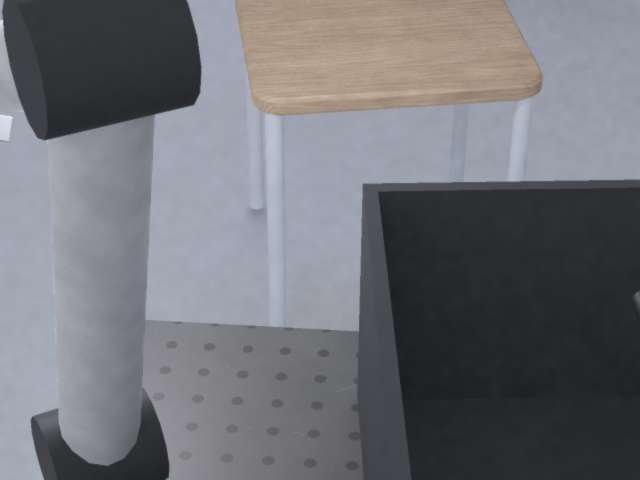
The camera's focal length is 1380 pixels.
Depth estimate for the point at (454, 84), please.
Roughly 204.1cm.

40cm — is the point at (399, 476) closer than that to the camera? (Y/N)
N.

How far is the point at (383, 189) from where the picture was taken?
Roughly 105.9cm.

